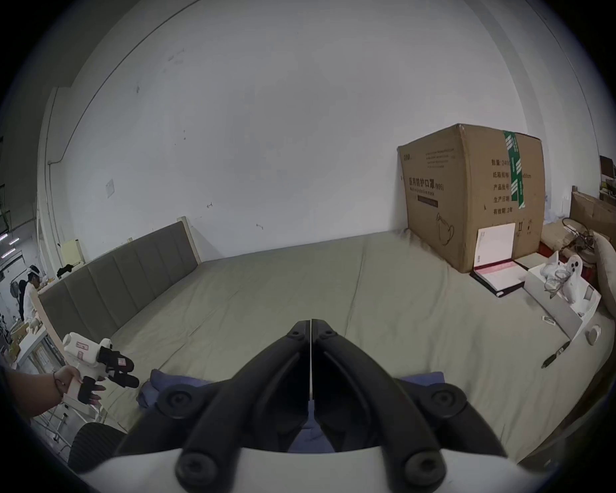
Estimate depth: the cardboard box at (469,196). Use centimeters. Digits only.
43.0
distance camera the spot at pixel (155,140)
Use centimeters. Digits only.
102.9
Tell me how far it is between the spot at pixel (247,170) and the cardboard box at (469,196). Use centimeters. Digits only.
113.2
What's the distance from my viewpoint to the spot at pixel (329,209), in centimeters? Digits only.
110.9
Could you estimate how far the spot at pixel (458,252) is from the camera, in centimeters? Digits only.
53.8
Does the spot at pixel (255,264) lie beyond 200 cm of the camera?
no
